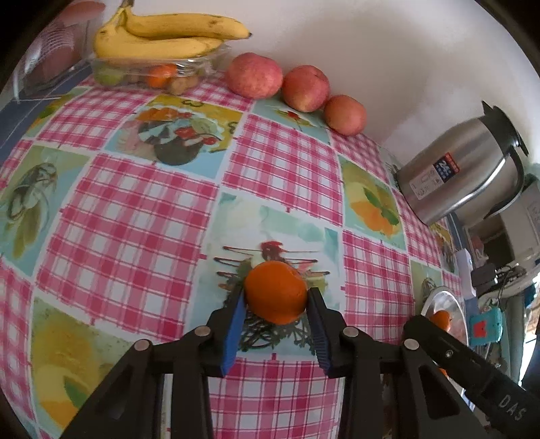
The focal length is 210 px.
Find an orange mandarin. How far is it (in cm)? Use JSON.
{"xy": [275, 292], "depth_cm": 10.9}
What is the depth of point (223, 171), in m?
0.17
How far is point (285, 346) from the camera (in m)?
0.13
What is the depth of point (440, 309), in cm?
21.4
